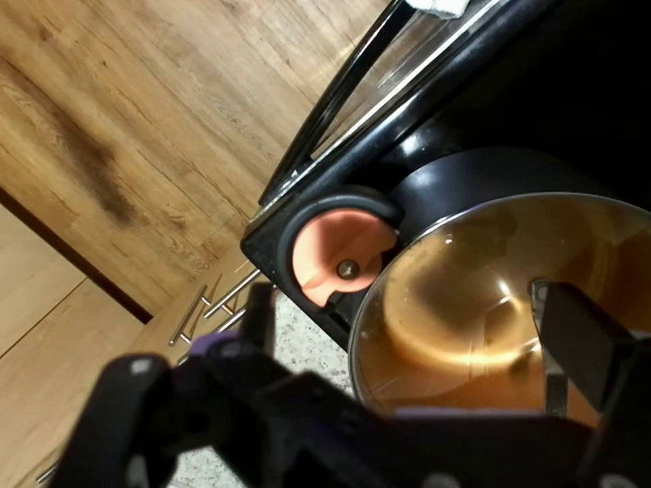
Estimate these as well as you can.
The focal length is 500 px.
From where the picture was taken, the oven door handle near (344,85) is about 47 centimetres away.
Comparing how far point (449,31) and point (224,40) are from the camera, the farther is point (224,40).
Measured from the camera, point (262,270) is 46 centimetres away.
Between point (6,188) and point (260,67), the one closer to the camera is point (260,67).
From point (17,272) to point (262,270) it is 109 centimetres.
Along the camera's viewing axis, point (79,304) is 135 centimetres out.
